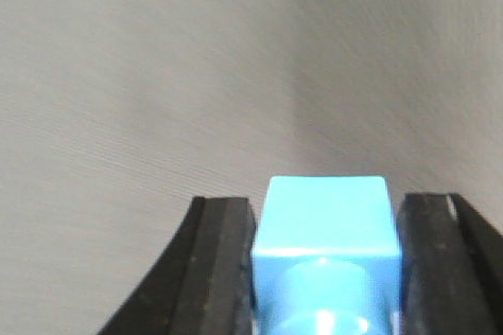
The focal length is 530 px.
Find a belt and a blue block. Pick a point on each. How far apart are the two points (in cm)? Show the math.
Belt: at (463, 15), depth ≈ 19.8 cm
Blue block: at (325, 225), depth ≈ 9.7 cm
Difference across the image ≈ 7.5 cm
Depth difference = 19.8 − 9.7 = 10.1 cm
Total distance = √(difference across the image² + depth difference²) = √(7.5² + 10.1²) = 12.6 cm
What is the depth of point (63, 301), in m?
0.22
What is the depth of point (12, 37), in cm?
21.6
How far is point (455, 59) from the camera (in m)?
0.20
